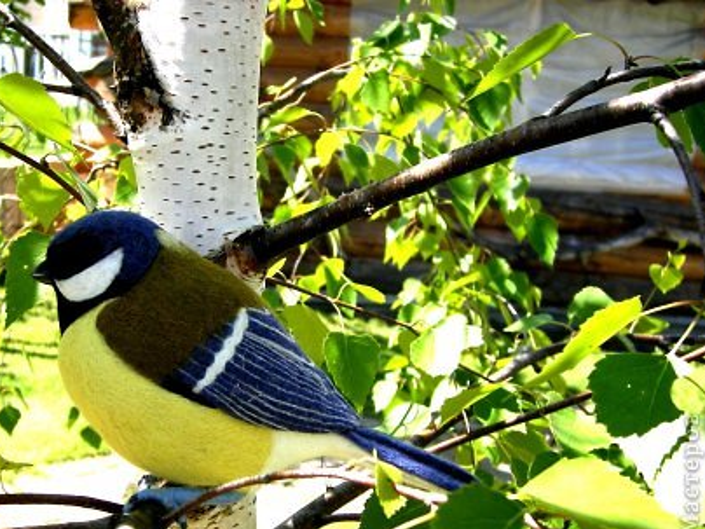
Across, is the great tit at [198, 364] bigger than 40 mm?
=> yes
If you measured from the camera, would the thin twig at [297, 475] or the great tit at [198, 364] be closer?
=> the thin twig
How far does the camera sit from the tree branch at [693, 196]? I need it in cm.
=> roughly 46.0 cm
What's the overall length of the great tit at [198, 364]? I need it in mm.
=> roughly 150 mm
